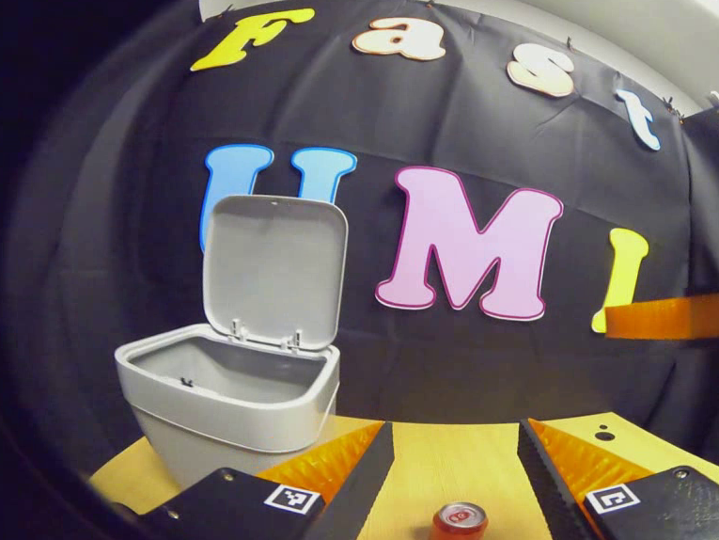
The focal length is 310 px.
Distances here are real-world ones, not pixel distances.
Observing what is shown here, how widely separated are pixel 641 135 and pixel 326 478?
1.030 m

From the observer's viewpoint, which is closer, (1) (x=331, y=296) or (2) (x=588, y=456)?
(2) (x=588, y=456)

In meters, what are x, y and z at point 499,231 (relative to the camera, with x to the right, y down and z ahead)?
(0.272, -0.090, 0.543)

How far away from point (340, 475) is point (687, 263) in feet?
3.268

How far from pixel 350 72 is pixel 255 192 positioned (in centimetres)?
37.6

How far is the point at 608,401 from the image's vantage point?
534 millimetres

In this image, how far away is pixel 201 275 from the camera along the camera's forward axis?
2.014 ft

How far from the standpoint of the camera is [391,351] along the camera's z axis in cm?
60.8

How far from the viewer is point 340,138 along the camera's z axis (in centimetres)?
57.4

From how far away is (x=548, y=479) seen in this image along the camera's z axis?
68 millimetres

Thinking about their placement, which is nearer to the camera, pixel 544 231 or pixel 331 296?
pixel 331 296

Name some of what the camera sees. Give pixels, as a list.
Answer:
- pop can (456,530)

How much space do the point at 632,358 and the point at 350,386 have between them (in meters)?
0.745

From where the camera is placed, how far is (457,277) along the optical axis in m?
0.563

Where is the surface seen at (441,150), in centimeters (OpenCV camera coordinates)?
(15.0, -27.8, 55.5)

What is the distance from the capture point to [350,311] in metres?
0.604

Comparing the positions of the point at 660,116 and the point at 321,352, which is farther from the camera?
the point at 660,116

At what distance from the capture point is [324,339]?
38.2 cm
